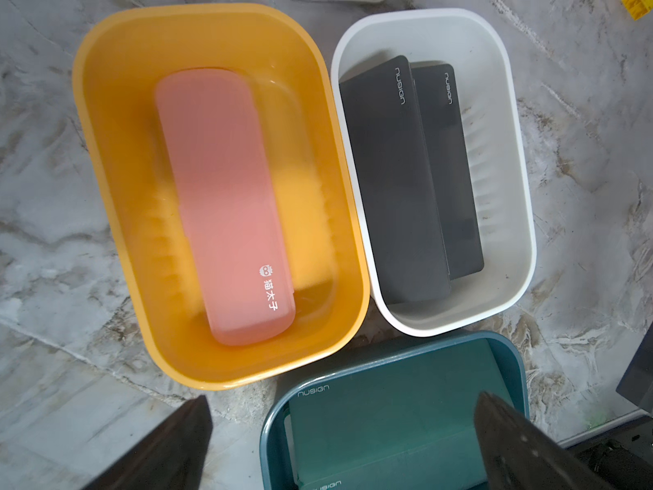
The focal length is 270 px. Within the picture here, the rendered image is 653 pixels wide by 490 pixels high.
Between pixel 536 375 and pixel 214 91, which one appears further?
pixel 536 375

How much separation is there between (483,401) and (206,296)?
0.21 m

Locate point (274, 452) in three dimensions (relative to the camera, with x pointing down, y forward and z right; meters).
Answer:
(0.153, 0.213, -0.040)

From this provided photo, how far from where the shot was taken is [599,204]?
1.108 ft

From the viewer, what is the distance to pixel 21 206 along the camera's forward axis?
235 mm

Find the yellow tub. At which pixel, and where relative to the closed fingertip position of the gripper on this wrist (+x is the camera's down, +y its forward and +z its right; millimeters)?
[103,170], offset (-98, 93, -148)

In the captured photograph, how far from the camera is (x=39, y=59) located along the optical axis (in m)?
0.24

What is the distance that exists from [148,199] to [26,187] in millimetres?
98

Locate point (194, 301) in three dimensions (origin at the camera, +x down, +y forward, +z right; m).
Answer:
(0.047, 0.247, -0.115)

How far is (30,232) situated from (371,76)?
30.3 cm

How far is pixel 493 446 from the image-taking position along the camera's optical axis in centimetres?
7.9

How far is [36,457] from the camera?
0.24m

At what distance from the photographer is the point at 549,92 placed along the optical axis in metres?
0.32

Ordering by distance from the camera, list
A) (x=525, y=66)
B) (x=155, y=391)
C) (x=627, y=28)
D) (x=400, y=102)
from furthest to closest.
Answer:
1. (x=627, y=28)
2. (x=525, y=66)
3. (x=155, y=391)
4. (x=400, y=102)

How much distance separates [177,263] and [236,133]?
0.379 ft

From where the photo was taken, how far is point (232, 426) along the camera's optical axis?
0.26m

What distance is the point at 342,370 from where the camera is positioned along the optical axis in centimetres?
21.3

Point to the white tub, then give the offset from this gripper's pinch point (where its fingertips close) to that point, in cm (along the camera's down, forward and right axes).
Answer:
(511, 170), offset (-11.9, 15.5, 16.8)

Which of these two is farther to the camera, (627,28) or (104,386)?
(627,28)
